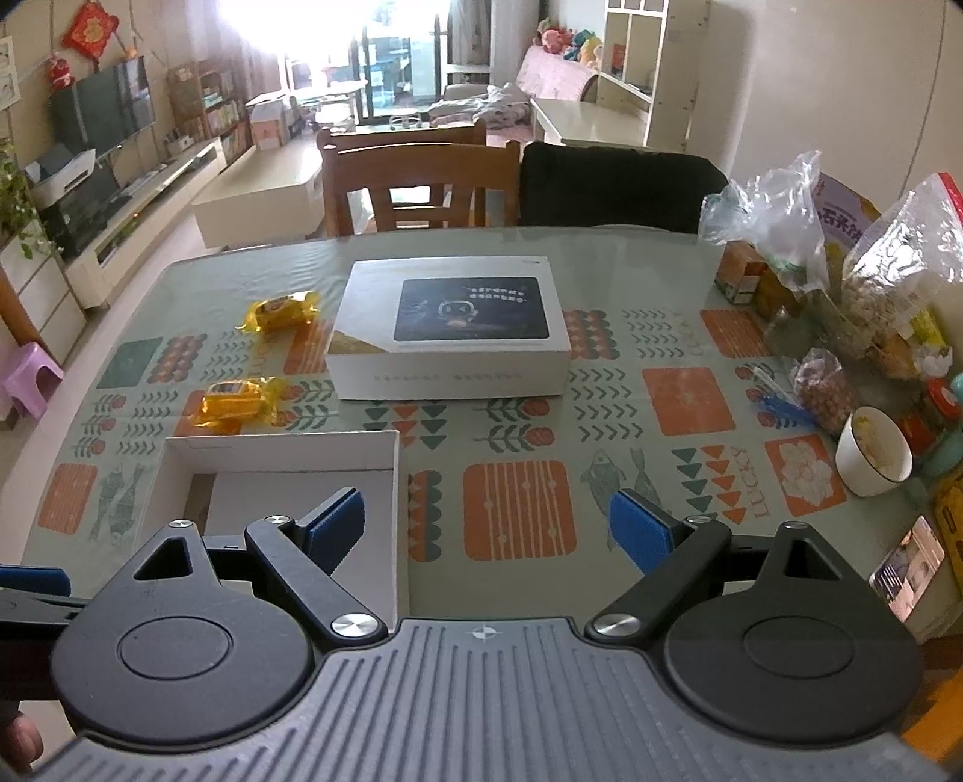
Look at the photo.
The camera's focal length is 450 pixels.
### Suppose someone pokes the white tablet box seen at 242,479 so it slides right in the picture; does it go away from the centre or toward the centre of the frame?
Toward the centre.

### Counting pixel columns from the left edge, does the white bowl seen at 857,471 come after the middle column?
Yes.

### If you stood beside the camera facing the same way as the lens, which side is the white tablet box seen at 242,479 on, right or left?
Left.

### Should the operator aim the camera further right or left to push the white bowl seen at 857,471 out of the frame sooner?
Left.

